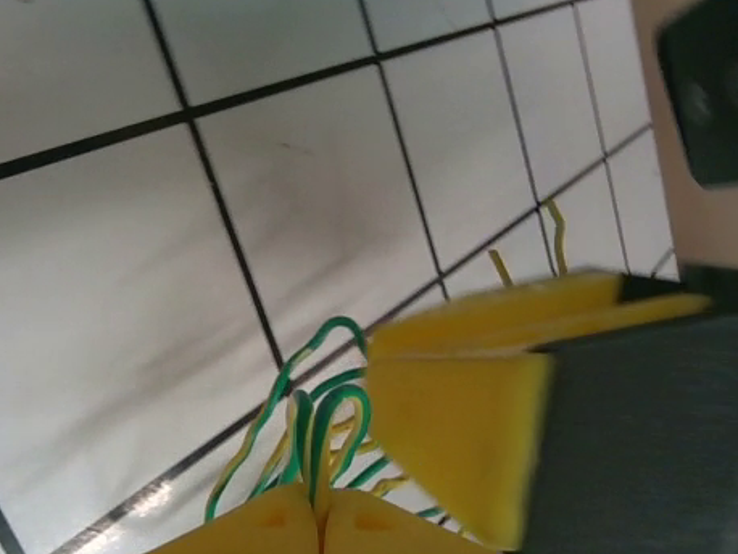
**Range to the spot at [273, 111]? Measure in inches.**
8.9

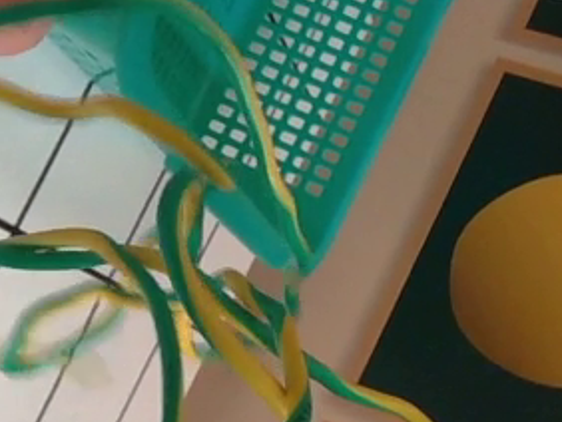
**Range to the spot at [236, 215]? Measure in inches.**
13.1

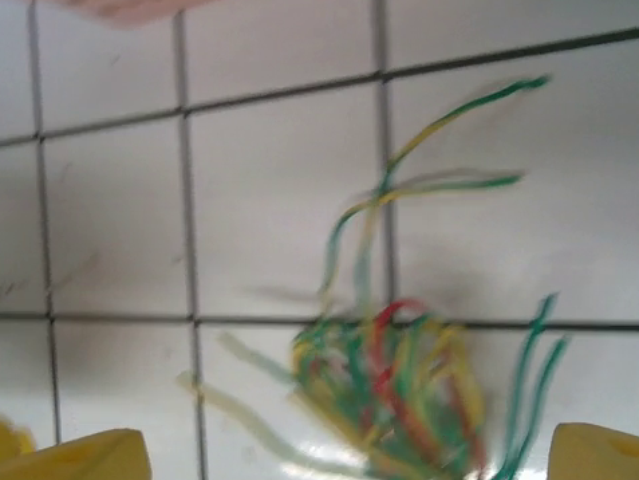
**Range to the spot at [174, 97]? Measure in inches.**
10.2

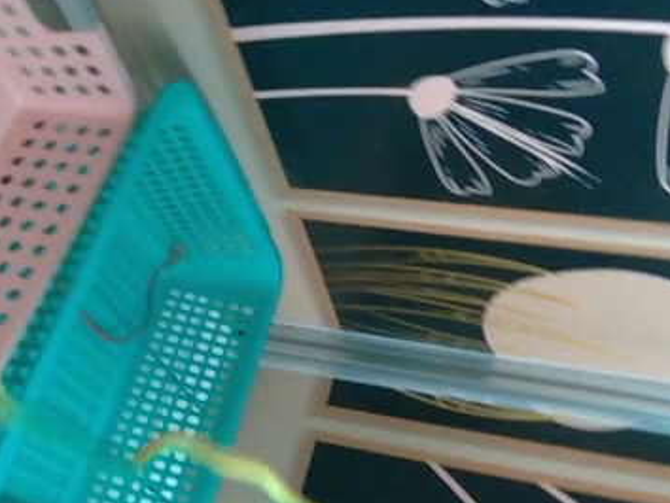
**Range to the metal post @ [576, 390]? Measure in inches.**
30.7

